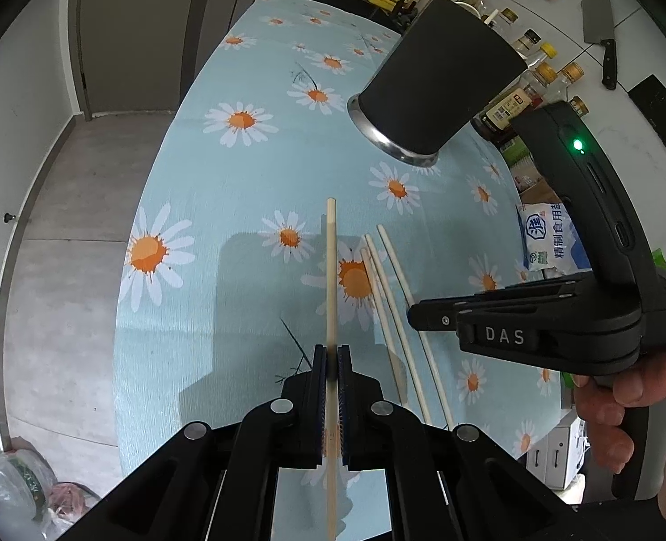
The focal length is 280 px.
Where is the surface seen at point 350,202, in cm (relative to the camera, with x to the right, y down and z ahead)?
(1.4, -5.2, 20.9)

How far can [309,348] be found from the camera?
0.157 m

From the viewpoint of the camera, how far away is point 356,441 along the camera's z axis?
0.067 metres

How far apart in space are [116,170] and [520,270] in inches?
59.14

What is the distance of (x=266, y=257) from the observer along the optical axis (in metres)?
0.166

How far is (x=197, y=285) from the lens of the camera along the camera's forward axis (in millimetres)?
143

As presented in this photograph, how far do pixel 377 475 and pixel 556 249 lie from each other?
36.7cm

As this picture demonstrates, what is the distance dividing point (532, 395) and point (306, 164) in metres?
0.335

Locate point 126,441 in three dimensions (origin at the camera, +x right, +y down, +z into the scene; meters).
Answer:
(-0.111, 0.089, 0.095)

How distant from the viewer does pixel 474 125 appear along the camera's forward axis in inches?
15.73

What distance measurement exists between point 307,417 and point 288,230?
0.128 m

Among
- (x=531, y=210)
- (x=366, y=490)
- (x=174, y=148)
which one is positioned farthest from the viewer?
(x=531, y=210)

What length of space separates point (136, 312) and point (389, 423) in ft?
0.452

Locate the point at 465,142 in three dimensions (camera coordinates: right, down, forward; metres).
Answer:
(0.200, -0.198, 0.354)

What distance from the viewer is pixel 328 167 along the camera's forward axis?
0.215 metres

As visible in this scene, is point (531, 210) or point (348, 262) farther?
point (531, 210)

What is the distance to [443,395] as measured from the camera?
0.179 m

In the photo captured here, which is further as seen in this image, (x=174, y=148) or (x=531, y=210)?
(x=531, y=210)

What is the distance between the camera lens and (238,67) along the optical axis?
0.738ft

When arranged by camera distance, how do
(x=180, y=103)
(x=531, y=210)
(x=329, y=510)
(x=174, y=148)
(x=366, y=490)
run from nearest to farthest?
(x=329, y=510) < (x=366, y=490) < (x=174, y=148) < (x=531, y=210) < (x=180, y=103)

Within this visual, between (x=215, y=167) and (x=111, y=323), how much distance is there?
995 millimetres

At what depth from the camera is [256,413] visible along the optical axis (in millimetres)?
72

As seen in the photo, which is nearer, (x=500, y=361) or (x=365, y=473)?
(x=365, y=473)
